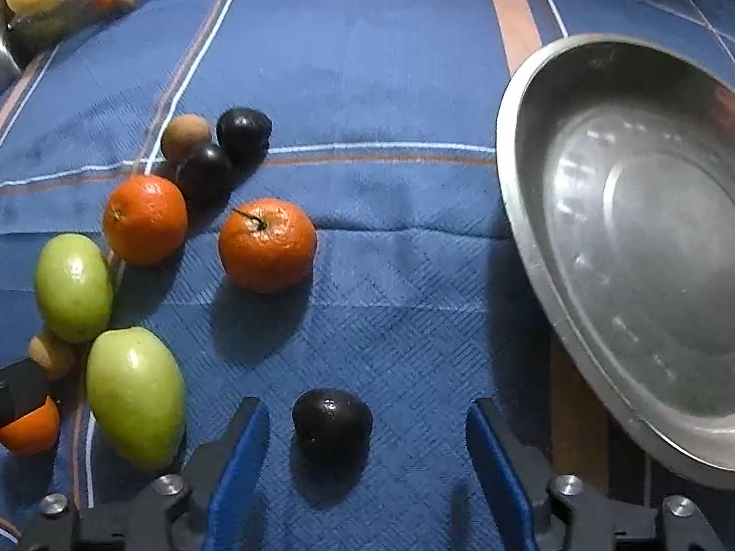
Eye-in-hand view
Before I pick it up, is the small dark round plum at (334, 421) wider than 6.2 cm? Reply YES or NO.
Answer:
NO
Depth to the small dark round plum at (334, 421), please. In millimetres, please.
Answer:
Its depth is about 125 mm.
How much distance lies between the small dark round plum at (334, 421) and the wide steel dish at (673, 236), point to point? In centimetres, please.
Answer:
Around 17.7 cm, point to point.
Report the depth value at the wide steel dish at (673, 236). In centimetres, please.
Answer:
Approximately 15.5 cm.
